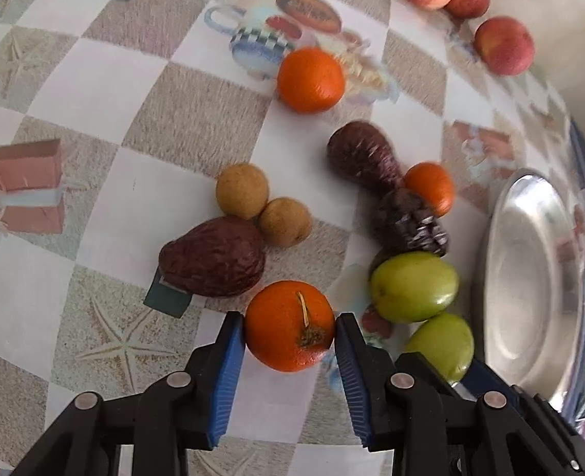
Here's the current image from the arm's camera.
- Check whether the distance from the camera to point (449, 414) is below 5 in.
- Yes.
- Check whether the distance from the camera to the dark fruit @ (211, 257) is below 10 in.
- Yes.
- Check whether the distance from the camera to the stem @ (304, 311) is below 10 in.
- Yes.
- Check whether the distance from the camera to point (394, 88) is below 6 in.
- No.
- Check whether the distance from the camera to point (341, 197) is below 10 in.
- Yes.
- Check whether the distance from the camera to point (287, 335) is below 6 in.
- Yes.
